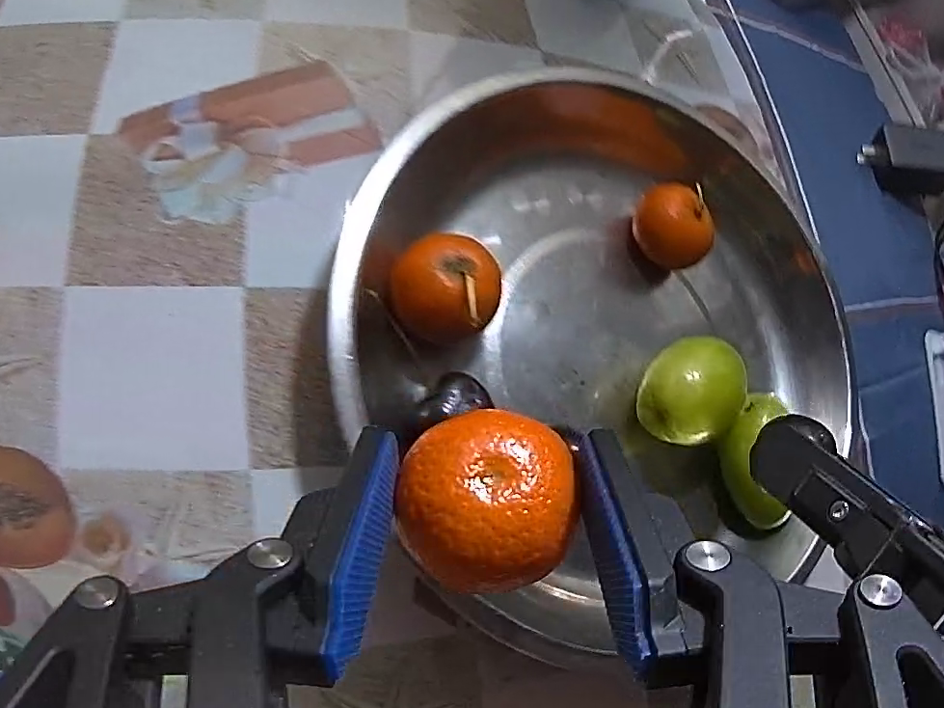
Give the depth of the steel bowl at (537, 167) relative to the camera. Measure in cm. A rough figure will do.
25
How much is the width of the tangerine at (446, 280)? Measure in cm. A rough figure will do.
4
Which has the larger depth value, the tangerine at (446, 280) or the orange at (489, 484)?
tangerine
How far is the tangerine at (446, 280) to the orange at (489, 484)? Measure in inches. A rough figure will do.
3
